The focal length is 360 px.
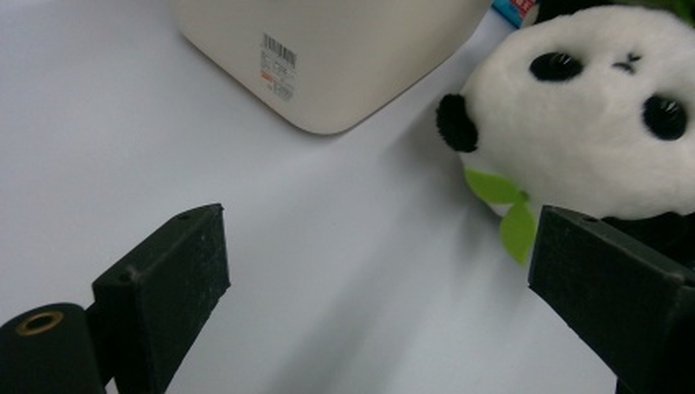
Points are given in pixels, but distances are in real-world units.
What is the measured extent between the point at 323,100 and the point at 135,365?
17.2 centimetres

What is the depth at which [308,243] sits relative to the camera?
7.86 inches

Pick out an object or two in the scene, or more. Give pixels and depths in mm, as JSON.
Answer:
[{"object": "cream bin", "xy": [328, 50], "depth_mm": 180}]

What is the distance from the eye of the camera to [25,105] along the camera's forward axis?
205mm

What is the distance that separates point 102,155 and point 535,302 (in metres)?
0.268

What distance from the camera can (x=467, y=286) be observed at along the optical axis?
0.208 m

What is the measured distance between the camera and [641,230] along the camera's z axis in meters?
0.166

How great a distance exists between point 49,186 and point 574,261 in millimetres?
231

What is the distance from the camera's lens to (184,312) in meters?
0.074

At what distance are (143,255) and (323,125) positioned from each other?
17.3 centimetres

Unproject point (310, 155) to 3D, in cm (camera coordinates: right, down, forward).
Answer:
(-2.3, -2.7, 23.4)

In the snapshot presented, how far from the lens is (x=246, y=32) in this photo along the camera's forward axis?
206 mm

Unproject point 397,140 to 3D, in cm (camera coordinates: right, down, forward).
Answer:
(3.8, -4.1, 26.2)

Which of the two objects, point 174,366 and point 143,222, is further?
point 143,222

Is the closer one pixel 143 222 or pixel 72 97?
pixel 143 222

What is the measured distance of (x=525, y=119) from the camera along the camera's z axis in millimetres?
165

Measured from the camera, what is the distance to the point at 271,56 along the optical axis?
20.4 cm

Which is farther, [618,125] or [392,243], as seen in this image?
[392,243]
